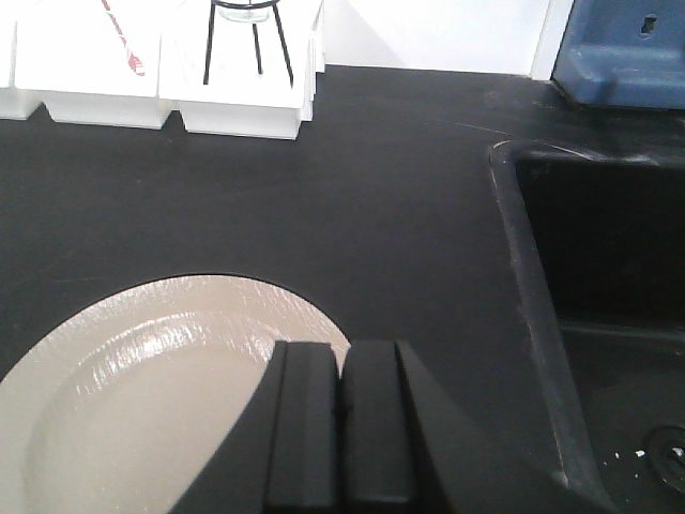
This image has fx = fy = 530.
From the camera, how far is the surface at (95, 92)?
57.2 centimetres.
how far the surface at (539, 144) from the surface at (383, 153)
18.3 centimetres.
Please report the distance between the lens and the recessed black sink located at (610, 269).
69.3 centimetres.
